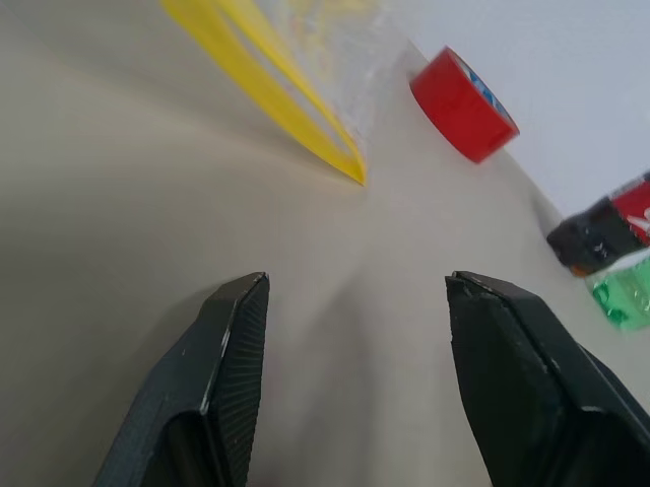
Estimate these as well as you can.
### Let me know whether point 396,371 is farther from the camera than 5 centimetres.
Yep.

### Say the depth of point 471,74. A rough figure will do. Reply in plain English.
The estimated depth of point 471,74 from the camera is 41 centimetres.

### Could you estimate how far point 478,140 is from the camera? A rough figure will do. Reply in plain English.
The range from the camera to point 478,140 is 37 centimetres.

### Guess how far point 631,310 is from the lens. A rough figure will do. Reply in plain English.
Along the camera's viewing axis, point 631,310 is 39 centimetres out.

### how far away is point 149,378 from the camera in this shot
A rough figure will do. Reply in plain English.
The distance from the camera to point 149,378 is 6 centimetres.

